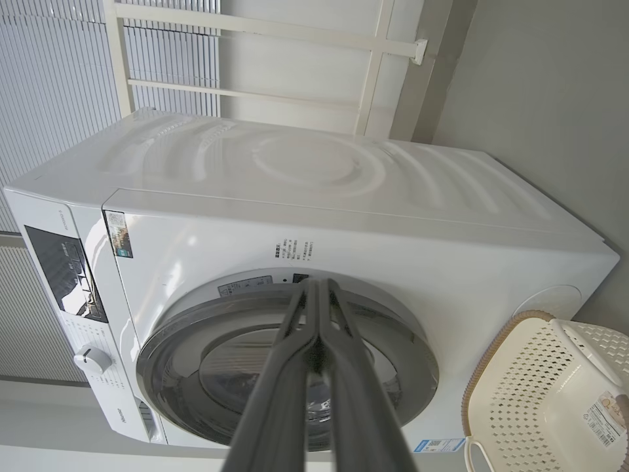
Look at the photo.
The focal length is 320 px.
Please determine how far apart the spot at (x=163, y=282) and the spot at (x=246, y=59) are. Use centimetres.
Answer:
104 cm.
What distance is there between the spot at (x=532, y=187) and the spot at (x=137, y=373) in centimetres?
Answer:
78 cm.
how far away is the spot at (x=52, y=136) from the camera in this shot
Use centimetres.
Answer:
131 cm.
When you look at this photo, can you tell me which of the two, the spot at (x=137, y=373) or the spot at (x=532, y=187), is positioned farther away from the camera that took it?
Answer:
The spot at (x=532, y=187).
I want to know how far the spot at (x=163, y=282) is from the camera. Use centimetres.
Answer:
43 cm.
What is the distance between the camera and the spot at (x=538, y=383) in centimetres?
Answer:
54 cm.
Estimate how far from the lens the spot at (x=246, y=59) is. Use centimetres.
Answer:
120 cm.
